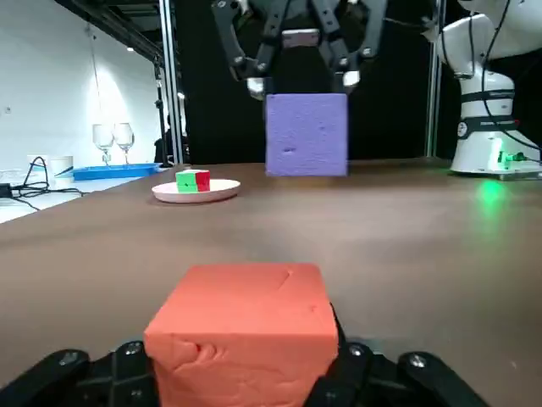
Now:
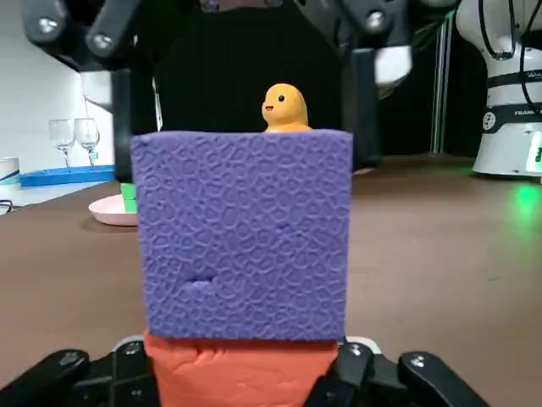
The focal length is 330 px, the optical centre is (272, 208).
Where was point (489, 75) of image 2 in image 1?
[462, 93]
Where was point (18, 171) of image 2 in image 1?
[72, 167]
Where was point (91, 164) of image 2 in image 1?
[126, 162]
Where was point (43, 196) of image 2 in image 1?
[98, 186]
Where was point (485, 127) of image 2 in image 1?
[459, 134]
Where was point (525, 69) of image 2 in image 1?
[486, 89]
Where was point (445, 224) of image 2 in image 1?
[414, 202]
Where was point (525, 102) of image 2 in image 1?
[487, 115]
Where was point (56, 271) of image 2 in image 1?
[152, 223]
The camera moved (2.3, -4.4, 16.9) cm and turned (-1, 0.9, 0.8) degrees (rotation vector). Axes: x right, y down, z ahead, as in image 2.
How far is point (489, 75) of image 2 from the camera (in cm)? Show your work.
Same point in image 1: (462, 93)
Lens distortion: small
With the camera's turn undone = (462, 93) rotated by (1, -0.9, -0.8) degrees = (455, 85)
Parallax in x = 455 - 489 = -34 px
Pixels from centre = 455 - 272 = 183 px
Depth = (focal length × move right - pixels from centre × move ahead) / parallax = (330 × 2.3 - 183 × 16.9) / (-34) = (759 - 3092.7) / (-34) = -2333.7 / (-34) = 68.6 cm
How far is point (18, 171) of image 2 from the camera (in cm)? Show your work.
Same point in image 1: (72, 167)
Lens distortion: small
With the camera's turn undone = (72, 167) rotated by (1, -0.9, -0.8) degrees = (64, 164)
Parallax in x = 64 - 18 = 46 px
Pixels from centre = 64 - 272 = -208 px
Depth = (focal length × move right - pixels from centre × move ahead) / parallax = (330 × 2.3 - (-208) × 16.9) / 46 = (759 - (-3515.2)) / 46 = 4274.2 / 46 = 92.9 cm
